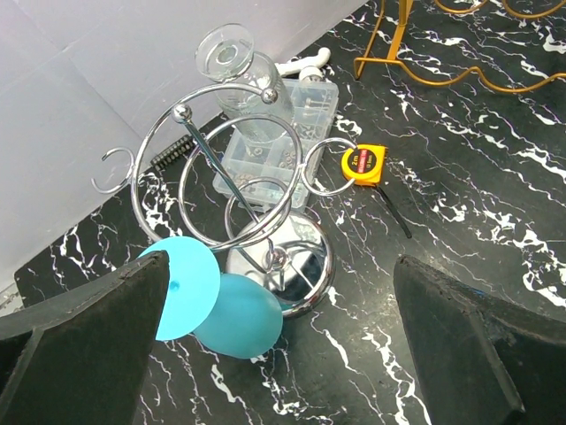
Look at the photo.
Question: Quick one: fingertip distance to the chrome stand at (280,254)? Round it. Don't use digits.
Answer: Thirty-five centimetres

